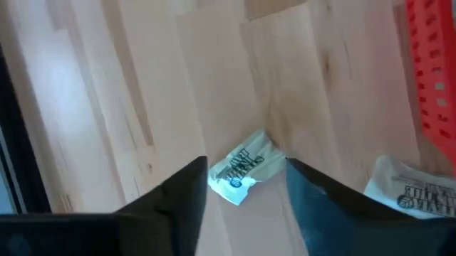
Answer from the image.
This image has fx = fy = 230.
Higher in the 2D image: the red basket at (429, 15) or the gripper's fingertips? The red basket at (429, 15).
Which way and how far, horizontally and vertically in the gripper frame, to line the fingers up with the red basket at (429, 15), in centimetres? 7.5 centimetres to the right / 6.8 centimetres up.
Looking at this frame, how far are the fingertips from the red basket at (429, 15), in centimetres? Roughly 10.2 centimetres.
